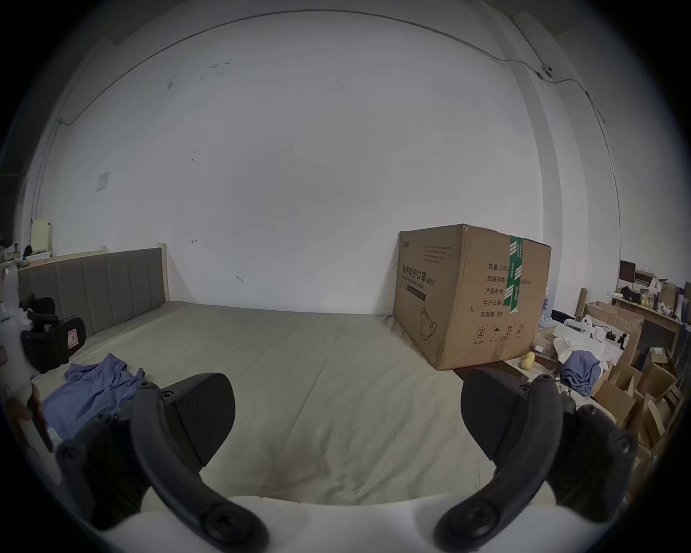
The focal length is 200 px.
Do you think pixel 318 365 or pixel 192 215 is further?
pixel 192 215

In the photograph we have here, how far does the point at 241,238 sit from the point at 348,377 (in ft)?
3.124

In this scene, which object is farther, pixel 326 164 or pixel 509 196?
pixel 509 196

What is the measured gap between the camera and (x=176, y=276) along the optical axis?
3.509ft

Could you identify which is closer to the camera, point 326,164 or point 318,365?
point 318,365

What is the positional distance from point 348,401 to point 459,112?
1805 mm

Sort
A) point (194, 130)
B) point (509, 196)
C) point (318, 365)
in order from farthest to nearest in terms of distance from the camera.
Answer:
1. point (509, 196)
2. point (194, 130)
3. point (318, 365)

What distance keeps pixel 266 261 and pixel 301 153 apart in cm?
65.8

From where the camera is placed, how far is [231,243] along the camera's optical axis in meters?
1.080

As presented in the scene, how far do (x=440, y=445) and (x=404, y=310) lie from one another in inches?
29.19

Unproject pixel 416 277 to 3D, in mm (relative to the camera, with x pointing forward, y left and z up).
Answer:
(891, -325, -2)

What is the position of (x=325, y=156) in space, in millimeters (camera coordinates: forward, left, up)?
(1039, 112, 692)

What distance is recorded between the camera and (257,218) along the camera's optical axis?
1071mm

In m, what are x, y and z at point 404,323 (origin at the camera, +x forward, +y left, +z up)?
(1.008, -0.305, -0.241)

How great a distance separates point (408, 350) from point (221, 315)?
0.943 metres

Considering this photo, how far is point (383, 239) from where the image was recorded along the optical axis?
1.148 m

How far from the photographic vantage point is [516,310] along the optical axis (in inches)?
23.65

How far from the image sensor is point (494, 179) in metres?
1.116

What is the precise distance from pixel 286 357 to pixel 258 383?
0.164 metres

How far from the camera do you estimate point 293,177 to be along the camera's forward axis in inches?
41.27

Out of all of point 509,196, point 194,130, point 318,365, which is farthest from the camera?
point 509,196

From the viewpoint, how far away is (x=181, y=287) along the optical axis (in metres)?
1.084

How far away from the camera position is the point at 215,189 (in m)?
1.014
